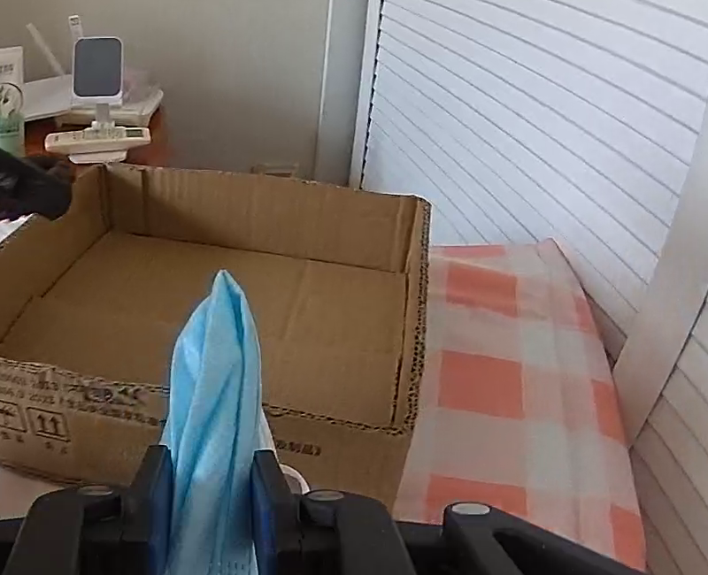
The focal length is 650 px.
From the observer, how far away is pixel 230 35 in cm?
101.3

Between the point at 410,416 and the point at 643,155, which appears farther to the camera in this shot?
the point at 643,155

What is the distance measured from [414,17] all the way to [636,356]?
0.612m

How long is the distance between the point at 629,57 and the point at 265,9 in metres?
0.694

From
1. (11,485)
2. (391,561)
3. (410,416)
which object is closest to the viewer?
(391,561)

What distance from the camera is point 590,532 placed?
325 millimetres

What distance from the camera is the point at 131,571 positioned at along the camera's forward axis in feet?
0.287

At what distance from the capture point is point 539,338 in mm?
471

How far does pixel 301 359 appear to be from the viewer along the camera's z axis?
39.6 cm

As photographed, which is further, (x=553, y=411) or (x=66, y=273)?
(x=66, y=273)

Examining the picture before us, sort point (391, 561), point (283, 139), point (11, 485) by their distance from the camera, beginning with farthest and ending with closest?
point (283, 139) → point (11, 485) → point (391, 561)

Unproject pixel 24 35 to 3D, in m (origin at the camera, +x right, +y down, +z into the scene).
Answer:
(-0.506, -0.413, 0.903)

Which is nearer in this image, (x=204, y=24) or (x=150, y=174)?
(x=150, y=174)

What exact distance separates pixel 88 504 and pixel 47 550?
1.8 cm

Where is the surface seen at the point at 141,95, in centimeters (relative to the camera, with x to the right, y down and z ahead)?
(-30.6, -28.8, 91.2)

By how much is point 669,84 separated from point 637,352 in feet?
0.643

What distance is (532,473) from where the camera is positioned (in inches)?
14.08

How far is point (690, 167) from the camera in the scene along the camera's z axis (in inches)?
14.96

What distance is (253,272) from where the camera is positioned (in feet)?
1.574

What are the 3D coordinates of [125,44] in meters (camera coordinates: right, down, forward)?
(-0.353, -0.397, 0.967)

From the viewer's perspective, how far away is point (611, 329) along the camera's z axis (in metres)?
0.530

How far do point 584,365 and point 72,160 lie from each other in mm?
647

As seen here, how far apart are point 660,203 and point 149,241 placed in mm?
400
